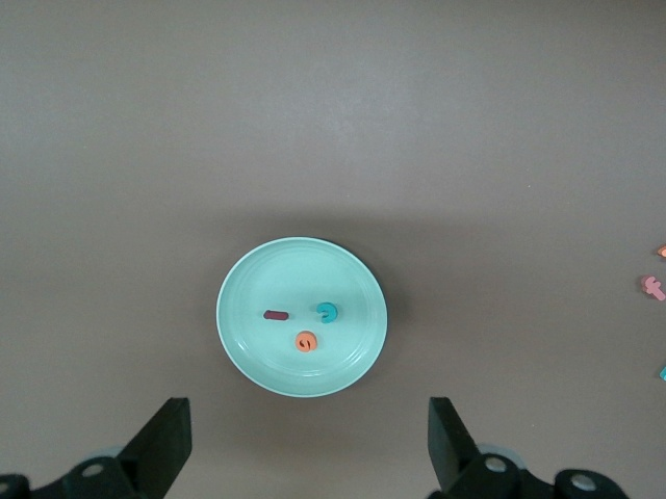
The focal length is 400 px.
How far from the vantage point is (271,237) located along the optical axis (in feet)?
1.545

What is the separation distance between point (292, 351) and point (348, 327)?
0.247 feet

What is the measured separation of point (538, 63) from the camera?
41.6 cm

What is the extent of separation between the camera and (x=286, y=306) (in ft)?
1.589

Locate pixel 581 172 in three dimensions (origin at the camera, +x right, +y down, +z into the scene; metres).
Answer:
(0.269, -0.090, 0.438)

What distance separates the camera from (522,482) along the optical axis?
0.324 ft

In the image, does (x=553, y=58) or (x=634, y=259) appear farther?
(x=634, y=259)

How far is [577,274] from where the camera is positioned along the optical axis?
46.4 cm

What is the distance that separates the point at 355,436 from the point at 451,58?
46.6 centimetres

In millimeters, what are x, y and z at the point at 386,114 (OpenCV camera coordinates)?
(54, -150, 434)

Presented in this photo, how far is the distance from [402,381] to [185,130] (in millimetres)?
393

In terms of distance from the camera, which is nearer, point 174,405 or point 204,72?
point 174,405

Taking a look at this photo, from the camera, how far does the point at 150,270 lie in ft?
1.595

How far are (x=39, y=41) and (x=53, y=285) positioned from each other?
278 millimetres

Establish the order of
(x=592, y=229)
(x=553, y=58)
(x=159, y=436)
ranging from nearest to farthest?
(x=159, y=436) < (x=553, y=58) < (x=592, y=229)

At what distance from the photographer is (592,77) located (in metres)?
0.417

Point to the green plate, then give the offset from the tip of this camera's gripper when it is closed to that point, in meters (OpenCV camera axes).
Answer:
[254, 349], offset (-0.090, 0.055, 0.330)

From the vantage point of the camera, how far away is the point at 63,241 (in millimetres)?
482
